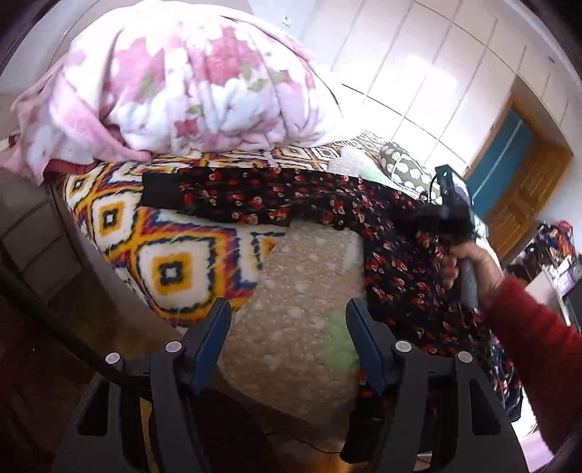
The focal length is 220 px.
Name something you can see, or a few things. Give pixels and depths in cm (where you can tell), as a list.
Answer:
- red sleeve (527, 320)
- wooden door (524, 204)
- orange diamond-patterned blanket (171, 262): 21.3 cm
- beige bedspread (302, 277): 25.5 cm
- dotted pillow (404, 171): 64.7 cm
- rolled pink flowered blanket (189, 80): 25.7 cm

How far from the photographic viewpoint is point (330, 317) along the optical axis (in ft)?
0.730

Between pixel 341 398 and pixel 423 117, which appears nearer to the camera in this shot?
pixel 341 398

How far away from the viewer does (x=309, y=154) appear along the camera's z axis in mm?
595

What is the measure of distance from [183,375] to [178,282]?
164mm

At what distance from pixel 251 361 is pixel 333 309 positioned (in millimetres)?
102

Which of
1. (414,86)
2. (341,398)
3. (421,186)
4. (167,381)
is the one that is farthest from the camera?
(414,86)

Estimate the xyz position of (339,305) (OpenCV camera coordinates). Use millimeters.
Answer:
(56, 68, 238)

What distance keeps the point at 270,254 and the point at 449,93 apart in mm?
2491

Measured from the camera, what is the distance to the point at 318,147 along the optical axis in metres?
0.677

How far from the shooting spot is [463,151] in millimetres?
1701

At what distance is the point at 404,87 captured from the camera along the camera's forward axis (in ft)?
5.141

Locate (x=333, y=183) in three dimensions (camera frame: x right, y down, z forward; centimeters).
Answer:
(9.4, -12.7, 45.4)

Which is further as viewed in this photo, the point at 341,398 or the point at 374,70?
the point at 374,70

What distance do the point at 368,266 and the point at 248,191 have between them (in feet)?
0.715

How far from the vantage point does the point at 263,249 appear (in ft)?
0.899

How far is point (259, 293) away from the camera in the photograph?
0.718 feet

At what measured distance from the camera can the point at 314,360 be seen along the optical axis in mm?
188
